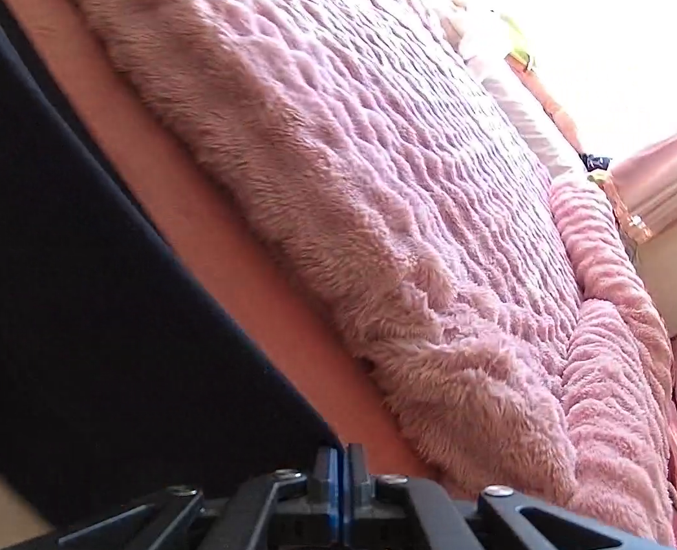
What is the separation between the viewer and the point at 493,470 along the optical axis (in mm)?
410

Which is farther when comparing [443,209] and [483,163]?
[483,163]

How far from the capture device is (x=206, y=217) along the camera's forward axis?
42.6 centimetres

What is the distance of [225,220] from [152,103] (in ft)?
0.472

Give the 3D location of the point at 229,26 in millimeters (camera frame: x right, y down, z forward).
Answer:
(-115, -271, 464)

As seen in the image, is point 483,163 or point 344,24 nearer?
point 344,24

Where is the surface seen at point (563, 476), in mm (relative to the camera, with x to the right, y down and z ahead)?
(215, 186, 394)

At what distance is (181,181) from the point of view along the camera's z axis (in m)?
0.425

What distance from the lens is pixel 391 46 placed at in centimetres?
108.3

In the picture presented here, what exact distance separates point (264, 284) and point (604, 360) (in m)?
0.530

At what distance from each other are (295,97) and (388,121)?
0.913 feet

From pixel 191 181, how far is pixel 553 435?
42.2 cm

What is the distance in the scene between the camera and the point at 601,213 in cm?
140.6

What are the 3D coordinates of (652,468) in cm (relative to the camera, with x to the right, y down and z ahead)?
(35.0, 20.2, 42.1)

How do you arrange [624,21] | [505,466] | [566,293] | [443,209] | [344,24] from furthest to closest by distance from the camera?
[624,21] > [566,293] > [344,24] > [443,209] > [505,466]

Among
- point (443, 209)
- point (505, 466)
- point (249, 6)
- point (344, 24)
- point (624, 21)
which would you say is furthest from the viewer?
point (624, 21)

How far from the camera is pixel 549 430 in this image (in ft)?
1.375

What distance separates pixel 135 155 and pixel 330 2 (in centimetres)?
73.6

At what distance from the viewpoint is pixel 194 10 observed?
43.3 cm

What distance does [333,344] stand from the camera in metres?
0.453

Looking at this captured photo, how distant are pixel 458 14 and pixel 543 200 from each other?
98.7 cm

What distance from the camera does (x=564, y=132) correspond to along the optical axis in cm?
216.2
